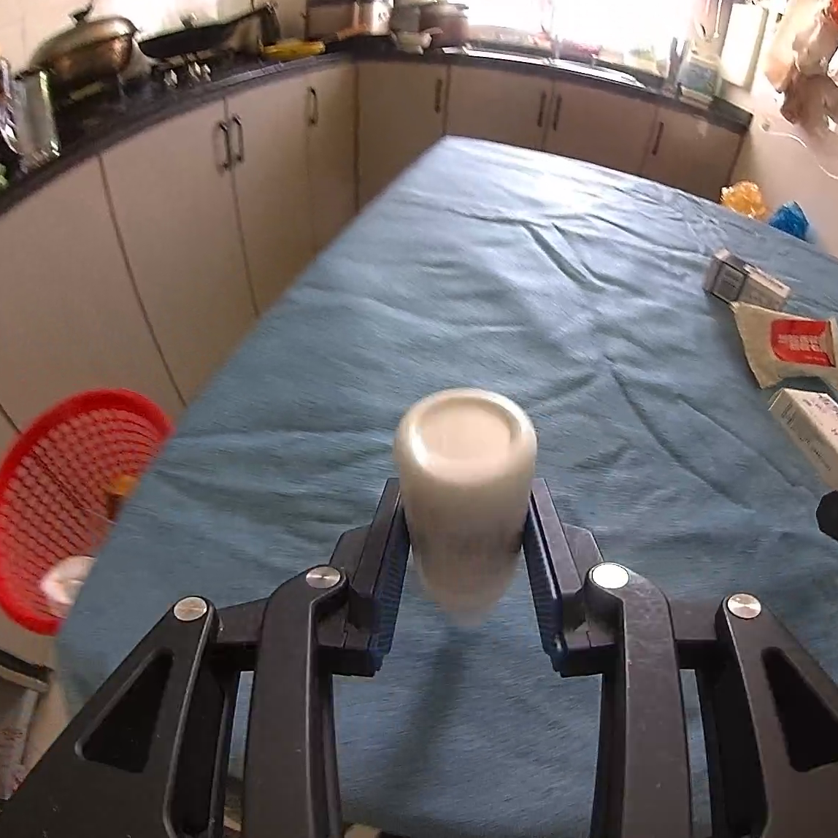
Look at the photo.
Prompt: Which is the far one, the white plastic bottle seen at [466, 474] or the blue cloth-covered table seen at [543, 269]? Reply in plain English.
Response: The blue cloth-covered table is further away.

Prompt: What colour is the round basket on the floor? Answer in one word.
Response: Red

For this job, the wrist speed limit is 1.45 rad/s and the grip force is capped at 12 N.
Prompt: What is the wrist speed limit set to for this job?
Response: The wrist speed limit is 1.45 rad/s.

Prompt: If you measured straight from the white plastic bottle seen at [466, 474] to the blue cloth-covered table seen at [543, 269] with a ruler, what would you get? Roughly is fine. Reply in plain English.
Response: Roughly 29 centimetres in a straight line.

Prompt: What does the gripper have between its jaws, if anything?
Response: It is holding a smooth white object that looks like an upside-down bottle.

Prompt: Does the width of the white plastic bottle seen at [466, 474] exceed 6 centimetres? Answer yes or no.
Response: No.

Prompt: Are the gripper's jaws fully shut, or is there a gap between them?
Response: Partly open, with a gap

